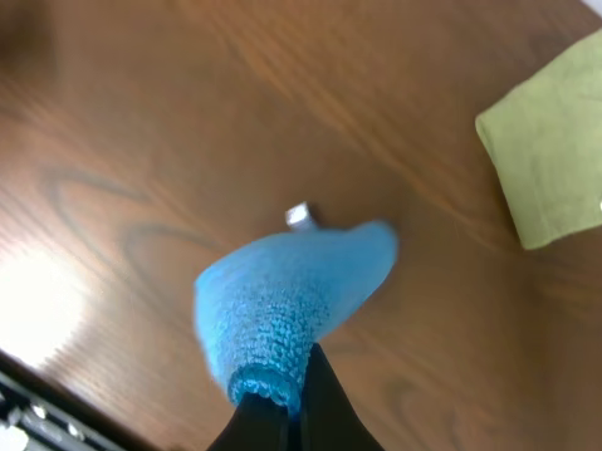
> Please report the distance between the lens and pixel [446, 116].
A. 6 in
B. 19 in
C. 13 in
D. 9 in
B
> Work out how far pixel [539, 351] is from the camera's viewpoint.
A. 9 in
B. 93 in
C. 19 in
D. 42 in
C
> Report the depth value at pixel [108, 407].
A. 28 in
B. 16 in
B
